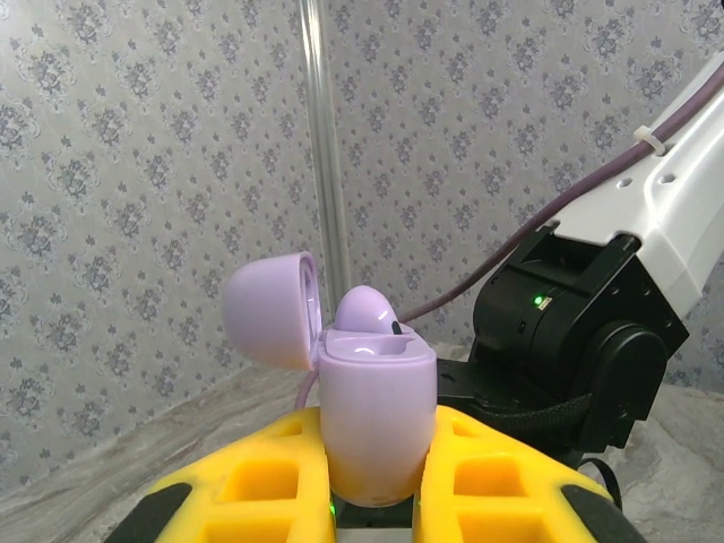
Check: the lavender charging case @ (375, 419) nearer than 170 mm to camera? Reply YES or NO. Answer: YES.
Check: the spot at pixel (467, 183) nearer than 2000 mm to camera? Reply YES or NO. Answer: YES.
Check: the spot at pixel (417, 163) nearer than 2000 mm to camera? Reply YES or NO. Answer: YES.
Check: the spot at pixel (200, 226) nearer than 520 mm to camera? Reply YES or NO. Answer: NO.
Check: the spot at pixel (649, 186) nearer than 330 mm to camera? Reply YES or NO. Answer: YES.
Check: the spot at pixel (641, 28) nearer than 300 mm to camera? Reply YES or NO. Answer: NO.
